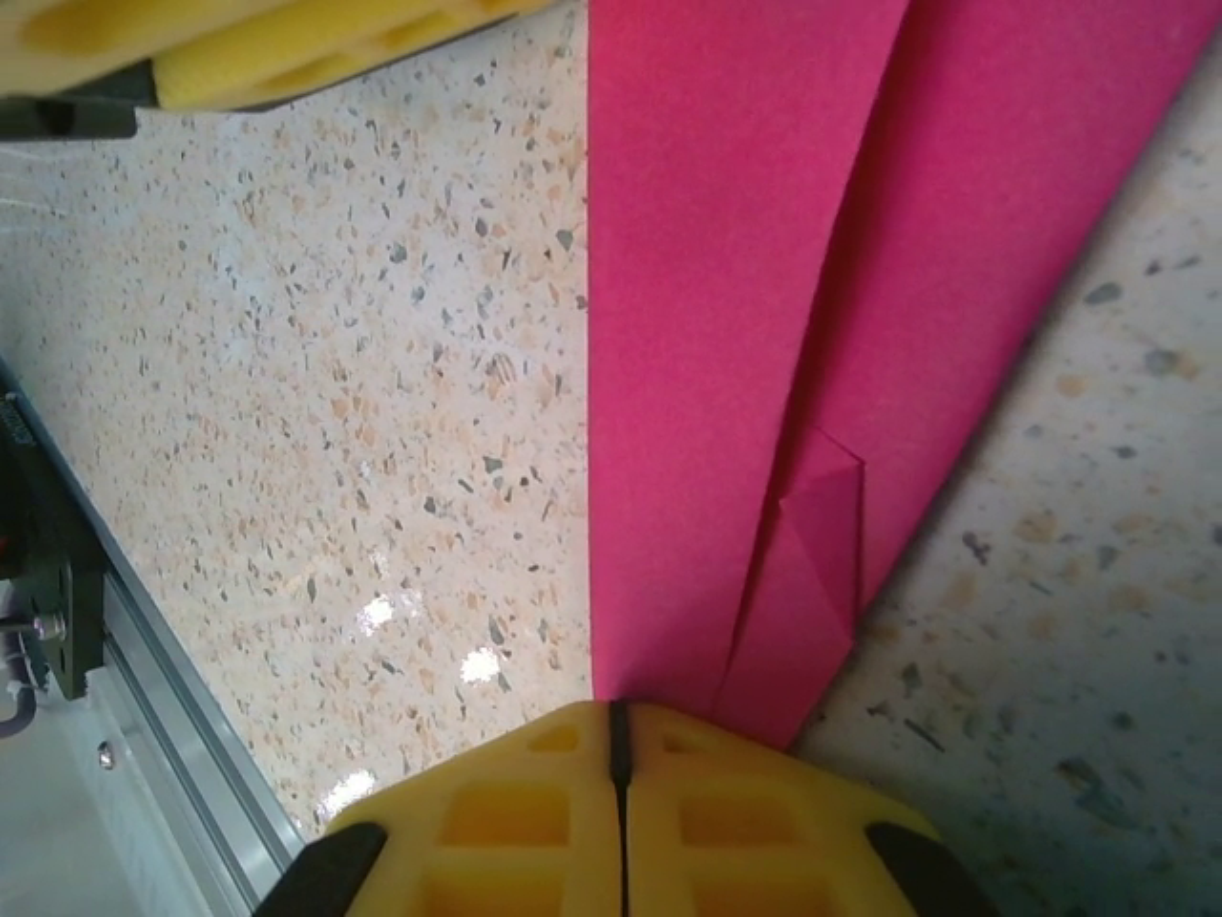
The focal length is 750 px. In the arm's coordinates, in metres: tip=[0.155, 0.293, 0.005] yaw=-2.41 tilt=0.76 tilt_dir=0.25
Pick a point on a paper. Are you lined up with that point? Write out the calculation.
Paper: at (739, 428)
Going straight down, the gripper lands at: (638, 736)
Offset right in the image ~ 0.017 m
Offset up in the image ~ 0.040 m
Image right, in the arm's axes = (cos(yaw), sin(yaw)) = (cos(-2.41), sin(-2.41)) = (-0.744, -0.668)
Image up, in the arm's axes = (-sin(yaw), cos(yaw)) = (0.668, -0.744)
Move = offset right * image right + offset up * image up = 0.017 * (-0.744, -0.668) + 0.040 * (0.668, -0.744) = (0.014, -0.041) m
Target = tip + move = (0.155, 0.293) + (0.014, -0.041) = (0.169, 0.252) m
Distance to move = sqrt(0.014**2 + (-0.041)**2) = 0.043 m
Lined up (within 0.02 m)? 0.043 >= 0.02, so no
